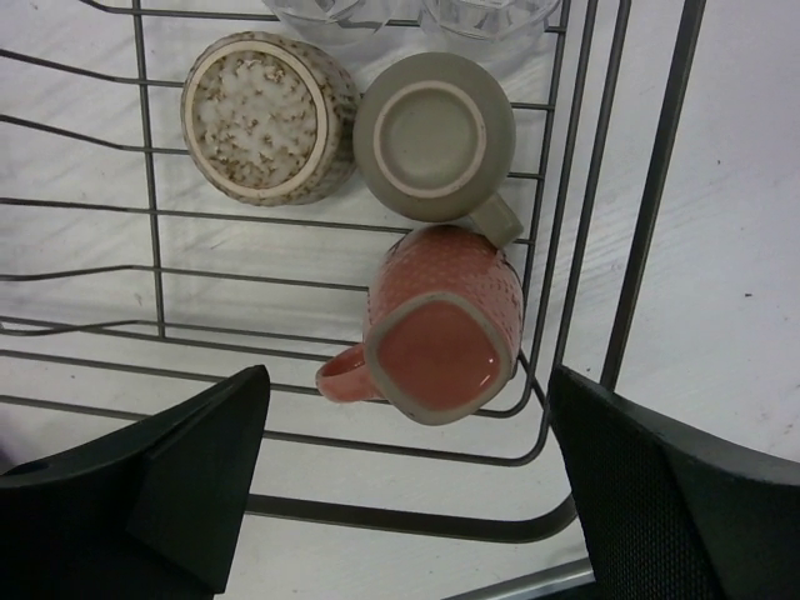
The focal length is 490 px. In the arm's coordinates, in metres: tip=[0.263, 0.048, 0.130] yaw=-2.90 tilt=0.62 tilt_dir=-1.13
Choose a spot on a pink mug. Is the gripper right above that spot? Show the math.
Pink mug: pixel (438, 353)
Spot straight below the gripper: (409, 356)
Error right in the image ≈ 0.008 m
Error up in the image ≈ 0.001 m
Image right, in the arm's axes = (cos(yaw), sin(yaw)) = (cos(-2.90), sin(-2.90)) = (-0.971, -0.239)
Image up, in the arm's axes = (-sin(yaw), cos(yaw)) = (0.239, -0.971)
Move = error right × image right + error up × image up = 0.008 × (-0.971, -0.239) + 0.001 × (0.239, -0.971) = (-0.008, -0.003) m
Target = tip + move = (0.263, 0.048) + (-0.008, -0.003) = (0.255, 0.045) m
Length of the move = √((-0.008)² + (-0.003)²) = 0.009 m
Lined up (within 0.02 m)? 0.009 < 0.02, so yes
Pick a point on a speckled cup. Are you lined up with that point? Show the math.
Speckled cup: pixel (276, 144)
Spot straight below the gripper: (409, 356)
Error right in the image ≈ -0.060 m
Error up in the image ≈ 0.067 m
Image right, in the arm's axes = (cos(yaw), sin(yaw)) = (cos(-2.90), sin(-2.90)) = (-0.971, -0.239)
Image up, in the arm's axes = (-sin(yaw), cos(yaw)) = (0.239, -0.971)
Move = error right × image right + error up × image up = -0.060 × (-0.971, -0.239) + 0.067 × (0.239, -0.971) = (0.074, -0.051) m
Target = tip + move = (0.263, 0.048) + (0.074, -0.051) = (0.337, -0.003) m
Length of the move = √(0.074² + (-0.051)²) = 0.090 m
Lined up (within 0.02 m)? 0.090 ≥ 0.02, so no
